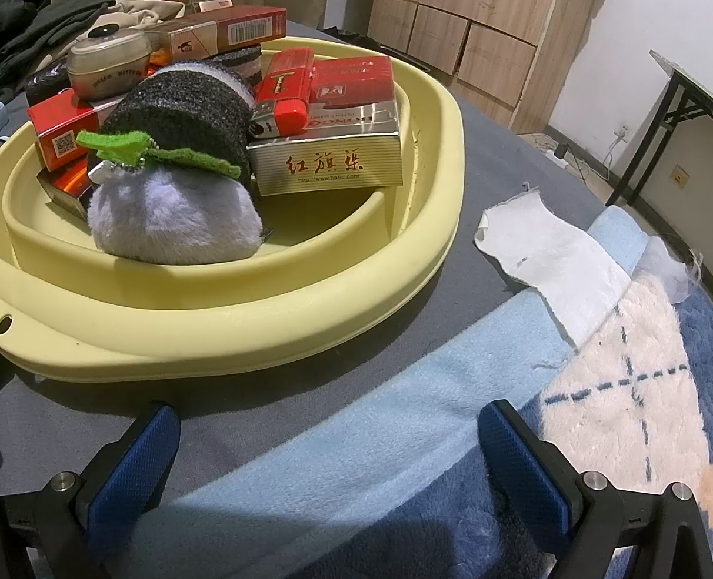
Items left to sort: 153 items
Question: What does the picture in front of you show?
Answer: Your open gripper is over a bed with a blue and cream blanket, near a pale yellow basin holding a plush toy and several small boxes.

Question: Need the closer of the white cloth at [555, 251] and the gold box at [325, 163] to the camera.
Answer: gold box

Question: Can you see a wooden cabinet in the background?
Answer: Yes, you can.

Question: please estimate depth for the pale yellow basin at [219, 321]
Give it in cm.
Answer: 9.7

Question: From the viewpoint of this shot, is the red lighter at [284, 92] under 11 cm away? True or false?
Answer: false

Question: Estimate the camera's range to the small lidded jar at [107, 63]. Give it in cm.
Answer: 13.4

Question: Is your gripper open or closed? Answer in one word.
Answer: Open

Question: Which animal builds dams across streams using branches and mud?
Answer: The beaver builds dams across streams using branches and mud.

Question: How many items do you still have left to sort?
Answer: You have 153 items left to sort.

